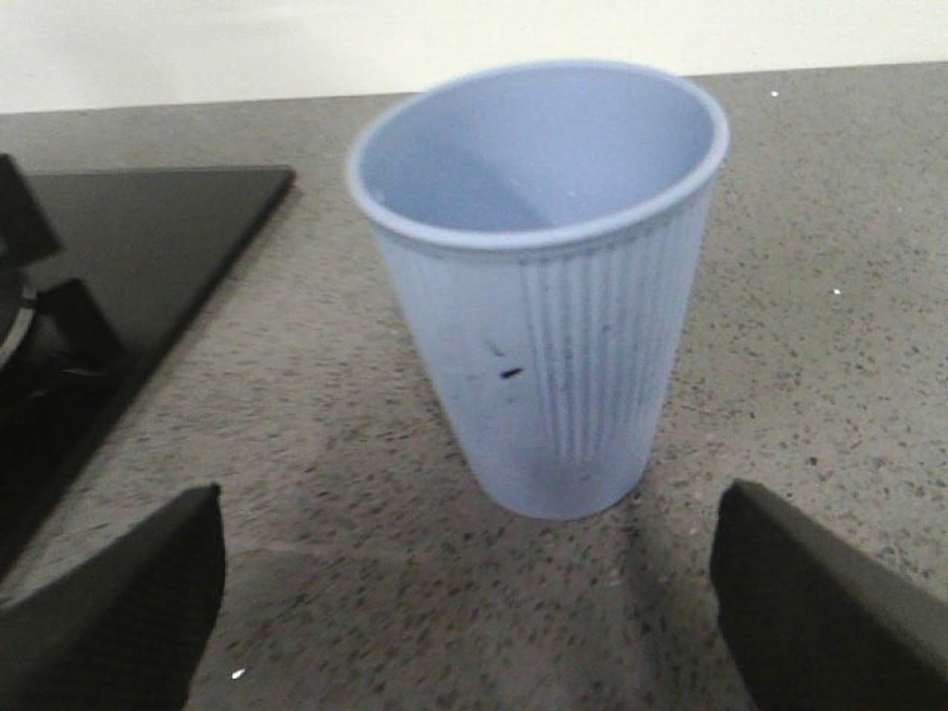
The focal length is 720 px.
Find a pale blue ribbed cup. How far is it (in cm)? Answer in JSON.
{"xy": [535, 196], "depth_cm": 20.5}
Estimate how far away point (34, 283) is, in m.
0.333
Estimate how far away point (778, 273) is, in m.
0.279
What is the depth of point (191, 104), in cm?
48.8
